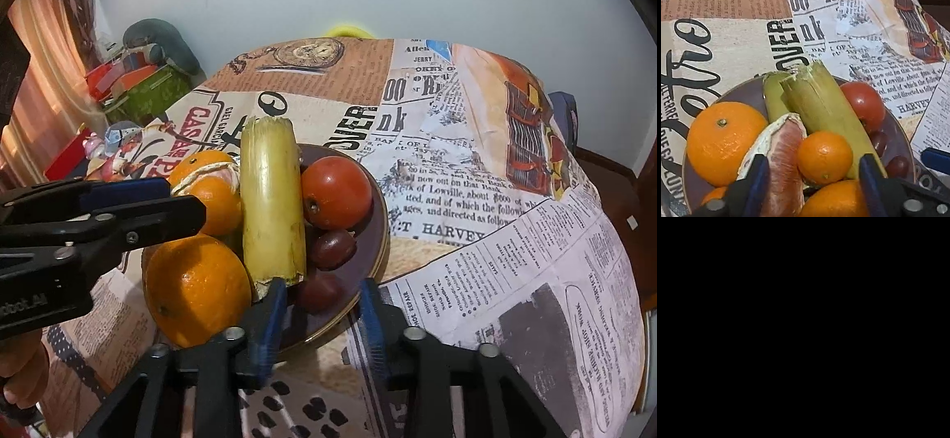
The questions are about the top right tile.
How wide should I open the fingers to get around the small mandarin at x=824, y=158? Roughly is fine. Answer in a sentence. The small mandarin at x=824, y=158 is approximately 3 cm in width.
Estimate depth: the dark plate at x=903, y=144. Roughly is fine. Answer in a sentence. From the viewpoint of this photo, the dark plate at x=903, y=144 is 20 cm away.
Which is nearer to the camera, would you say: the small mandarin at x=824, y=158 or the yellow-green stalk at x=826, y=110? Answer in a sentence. Of the small mandarin at x=824, y=158 and the yellow-green stalk at x=826, y=110, nearest the camera position is the small mandarin.
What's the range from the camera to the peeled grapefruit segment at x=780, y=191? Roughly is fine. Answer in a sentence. The camera is separated from the peeled grapefruit segment at x=780, y=191 by 13 cm.
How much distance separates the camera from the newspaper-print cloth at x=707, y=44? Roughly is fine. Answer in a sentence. Along the camera's viewing axis, the newspaper-print cloth at x=707, y=44 is 30 cm out.
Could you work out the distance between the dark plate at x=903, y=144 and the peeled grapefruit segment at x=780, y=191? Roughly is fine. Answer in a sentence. The direct distance between the dark plate at x=903, y=144 and the peeled grapefruit segment at x=780, y=191 works out to 12 cm.
